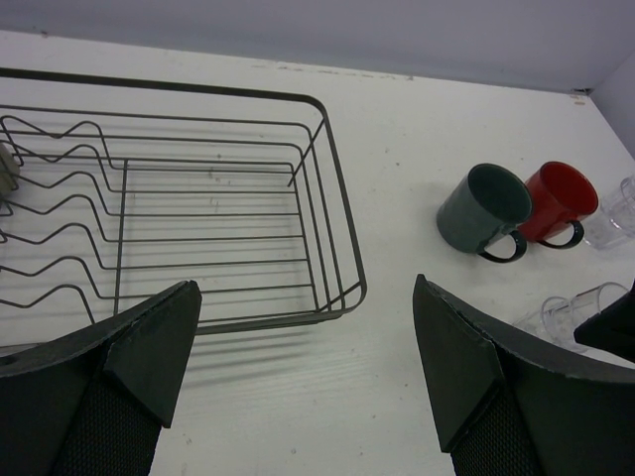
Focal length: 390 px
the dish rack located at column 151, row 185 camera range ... 44.7 centimeters
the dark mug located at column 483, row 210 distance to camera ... 44.5 centimeters
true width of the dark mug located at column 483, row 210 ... 9.3 centimeters
